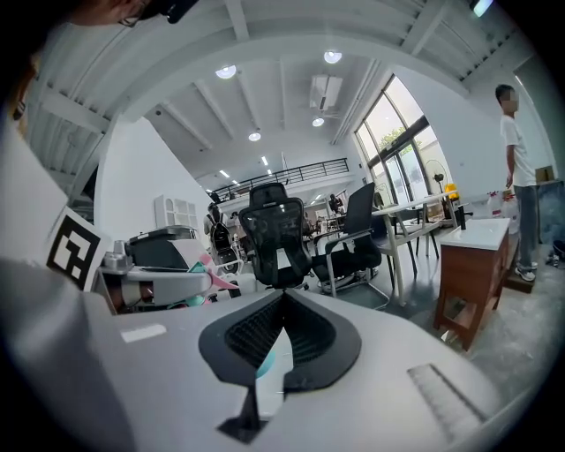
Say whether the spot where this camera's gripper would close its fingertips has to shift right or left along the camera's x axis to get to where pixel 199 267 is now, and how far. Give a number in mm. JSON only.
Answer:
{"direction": "left", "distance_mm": 101}

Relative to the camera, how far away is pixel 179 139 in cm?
446.6

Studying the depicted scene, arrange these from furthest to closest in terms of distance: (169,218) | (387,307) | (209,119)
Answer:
(209,119), (169,218), (387,307)

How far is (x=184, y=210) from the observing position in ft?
8.01

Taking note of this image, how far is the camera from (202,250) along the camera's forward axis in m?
1.11

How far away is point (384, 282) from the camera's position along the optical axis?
3.580ft

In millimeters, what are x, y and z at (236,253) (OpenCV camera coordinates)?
(-777, 477, 2042)

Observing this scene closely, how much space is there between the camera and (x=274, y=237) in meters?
1.04

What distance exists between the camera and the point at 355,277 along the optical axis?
1.29 meters

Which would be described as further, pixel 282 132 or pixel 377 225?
pixel 282 132

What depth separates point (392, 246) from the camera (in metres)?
0.78

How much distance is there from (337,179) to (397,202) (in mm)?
2714

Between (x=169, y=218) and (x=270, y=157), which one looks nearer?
(x=169, y=218)

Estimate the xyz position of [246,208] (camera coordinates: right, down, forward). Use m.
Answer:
(-0.285, -0.116, 0.979)

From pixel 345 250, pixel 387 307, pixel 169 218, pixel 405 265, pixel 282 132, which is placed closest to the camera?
pixel 387 307

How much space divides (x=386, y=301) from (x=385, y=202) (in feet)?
14.97

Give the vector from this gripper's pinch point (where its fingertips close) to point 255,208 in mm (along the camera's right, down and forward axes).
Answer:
(-208, -168, 867)

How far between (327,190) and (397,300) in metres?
5.88

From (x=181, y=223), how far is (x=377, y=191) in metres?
6.05

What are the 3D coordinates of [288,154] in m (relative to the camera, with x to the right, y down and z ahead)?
(0.177, -3.301, 5.920)

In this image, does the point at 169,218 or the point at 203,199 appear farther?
the point at 203,199

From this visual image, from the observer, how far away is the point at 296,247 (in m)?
1.08

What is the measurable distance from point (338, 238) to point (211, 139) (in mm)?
7186

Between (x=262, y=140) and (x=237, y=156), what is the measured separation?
4.740 feet

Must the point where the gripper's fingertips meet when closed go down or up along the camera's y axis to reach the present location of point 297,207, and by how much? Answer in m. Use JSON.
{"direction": "up", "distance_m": 0.180}

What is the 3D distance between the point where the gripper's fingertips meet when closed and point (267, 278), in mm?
969

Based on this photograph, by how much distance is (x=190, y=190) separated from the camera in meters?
3.03
